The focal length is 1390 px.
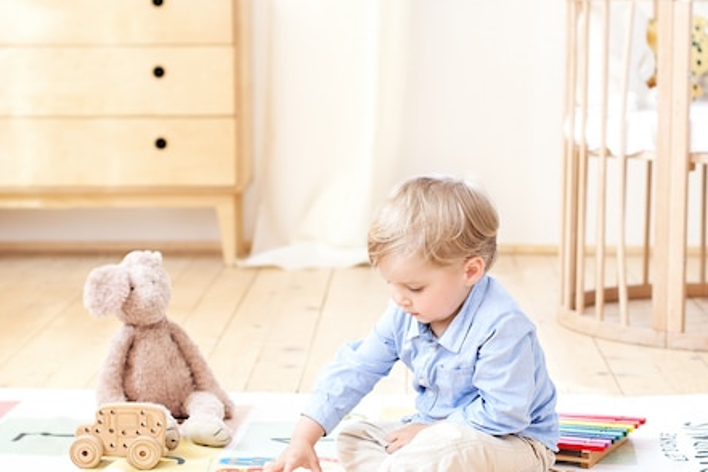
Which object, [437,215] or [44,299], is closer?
[437,215]

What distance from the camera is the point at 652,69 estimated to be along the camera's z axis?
10.2 feet

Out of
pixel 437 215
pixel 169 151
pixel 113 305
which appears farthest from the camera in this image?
pixel 169 151

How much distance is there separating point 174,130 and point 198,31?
263 mm

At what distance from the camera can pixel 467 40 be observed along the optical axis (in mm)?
3926

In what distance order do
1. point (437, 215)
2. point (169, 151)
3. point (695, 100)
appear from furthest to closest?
point (169, 151) → point (695, 100) → point (437, 215)

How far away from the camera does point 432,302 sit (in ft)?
5.79

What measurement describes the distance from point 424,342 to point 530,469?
22 centimetres

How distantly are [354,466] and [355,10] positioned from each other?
2.17 metres

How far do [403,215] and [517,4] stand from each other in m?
2.28

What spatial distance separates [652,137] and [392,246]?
117 centimetres

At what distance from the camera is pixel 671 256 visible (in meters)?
2.74

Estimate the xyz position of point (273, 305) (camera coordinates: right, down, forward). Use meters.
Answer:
(-0.18, 0.16, 3.21)

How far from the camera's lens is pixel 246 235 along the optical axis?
13.3 feet

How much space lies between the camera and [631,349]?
2.74m

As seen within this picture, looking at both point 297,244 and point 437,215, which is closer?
point 437,215

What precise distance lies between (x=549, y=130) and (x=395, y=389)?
5.55 ft

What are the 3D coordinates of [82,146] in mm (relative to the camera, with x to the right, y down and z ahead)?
(-703, -231, 3636)

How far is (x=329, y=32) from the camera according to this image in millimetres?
3867

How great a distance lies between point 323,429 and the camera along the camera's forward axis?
1.85 meters

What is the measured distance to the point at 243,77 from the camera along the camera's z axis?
371 cm

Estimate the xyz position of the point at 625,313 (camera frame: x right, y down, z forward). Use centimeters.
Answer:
(55, 16, 281)
